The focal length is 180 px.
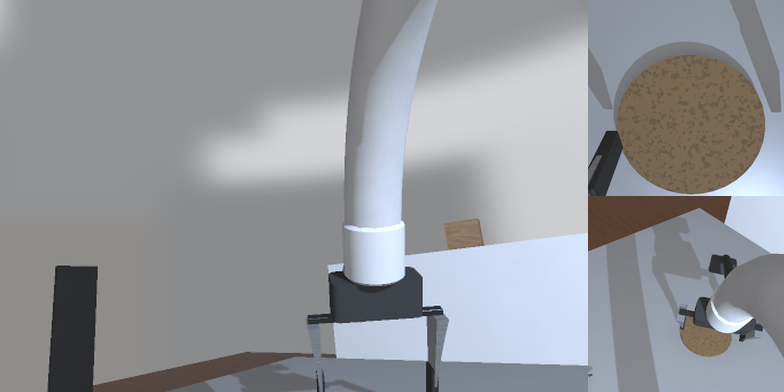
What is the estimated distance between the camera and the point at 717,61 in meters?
0.11

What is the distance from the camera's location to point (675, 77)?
0.371 ft

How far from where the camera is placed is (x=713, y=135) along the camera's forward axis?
0.12 metres

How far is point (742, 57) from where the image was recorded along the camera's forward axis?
0.11 metres

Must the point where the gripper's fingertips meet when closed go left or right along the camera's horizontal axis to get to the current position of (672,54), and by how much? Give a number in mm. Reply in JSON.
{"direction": "left", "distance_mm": 21}

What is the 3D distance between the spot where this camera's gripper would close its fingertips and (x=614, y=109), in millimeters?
65

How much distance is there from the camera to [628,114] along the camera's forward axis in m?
0.12

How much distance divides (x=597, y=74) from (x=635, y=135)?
47 mm

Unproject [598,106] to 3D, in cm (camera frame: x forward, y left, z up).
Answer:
(12.3, 6.0, -0.5)

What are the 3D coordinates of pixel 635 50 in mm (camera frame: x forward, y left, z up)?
(114, 32, 30)

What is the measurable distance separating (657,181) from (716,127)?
2.32 inches

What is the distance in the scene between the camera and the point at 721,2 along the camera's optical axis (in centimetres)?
10.7

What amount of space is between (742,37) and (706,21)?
0.081 ft

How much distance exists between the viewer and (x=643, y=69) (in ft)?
0.38

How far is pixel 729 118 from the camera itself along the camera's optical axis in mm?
118

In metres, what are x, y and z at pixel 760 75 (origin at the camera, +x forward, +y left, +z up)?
(0.115, -0.048, 0.015)

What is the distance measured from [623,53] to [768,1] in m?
0.09

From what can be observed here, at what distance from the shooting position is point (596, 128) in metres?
0.13

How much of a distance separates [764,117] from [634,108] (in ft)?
0.28

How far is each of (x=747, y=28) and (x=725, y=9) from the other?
0.058 feet

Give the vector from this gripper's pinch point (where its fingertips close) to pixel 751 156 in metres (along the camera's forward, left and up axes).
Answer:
(0.013, -0.033, -0.014)
